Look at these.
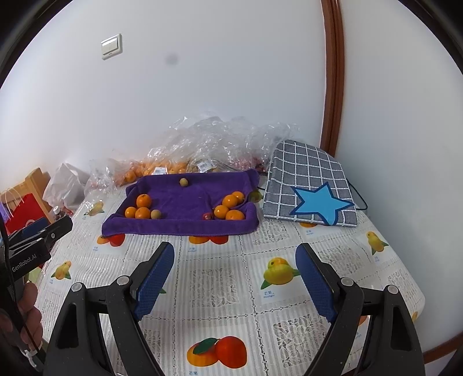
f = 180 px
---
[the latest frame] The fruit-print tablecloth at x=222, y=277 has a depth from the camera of 28.5 cm.
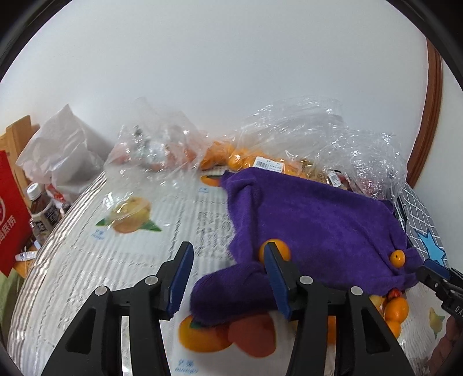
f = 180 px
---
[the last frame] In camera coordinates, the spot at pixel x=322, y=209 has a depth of 28.7 cm.
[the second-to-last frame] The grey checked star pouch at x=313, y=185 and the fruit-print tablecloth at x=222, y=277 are 34.0 cm apart.
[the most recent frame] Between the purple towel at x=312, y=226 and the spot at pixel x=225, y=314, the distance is 18.6 cm.
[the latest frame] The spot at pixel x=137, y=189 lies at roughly 23.9 cm from the camera.
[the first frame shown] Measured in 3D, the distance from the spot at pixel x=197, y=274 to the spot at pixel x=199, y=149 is 42.8 cm.
